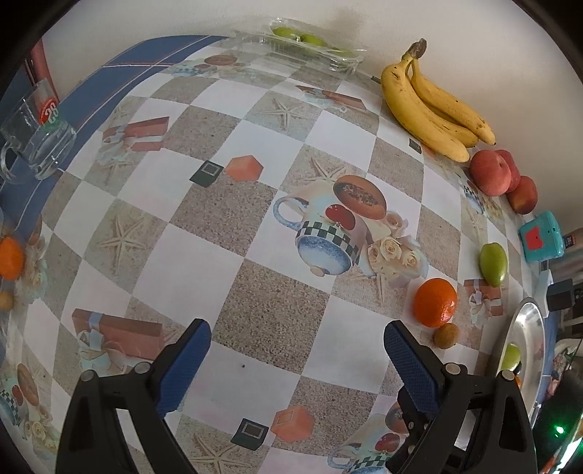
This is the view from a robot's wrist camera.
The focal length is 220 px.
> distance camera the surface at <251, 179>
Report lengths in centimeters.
17.5 cm
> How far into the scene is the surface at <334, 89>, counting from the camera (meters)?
0.242 m
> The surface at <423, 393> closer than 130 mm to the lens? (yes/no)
yes
